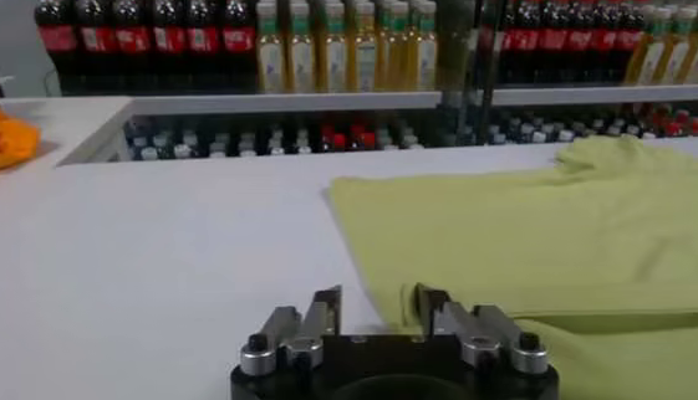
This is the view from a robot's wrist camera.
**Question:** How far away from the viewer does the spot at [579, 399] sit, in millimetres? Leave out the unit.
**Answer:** 211

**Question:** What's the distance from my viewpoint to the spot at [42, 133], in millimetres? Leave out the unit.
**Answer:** 531

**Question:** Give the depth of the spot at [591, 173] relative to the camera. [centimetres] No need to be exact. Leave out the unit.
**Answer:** 43

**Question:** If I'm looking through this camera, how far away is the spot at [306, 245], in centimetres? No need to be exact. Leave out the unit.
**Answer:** 33

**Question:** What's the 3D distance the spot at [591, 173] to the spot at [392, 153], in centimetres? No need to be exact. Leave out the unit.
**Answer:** 22

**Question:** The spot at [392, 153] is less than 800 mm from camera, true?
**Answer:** Yep

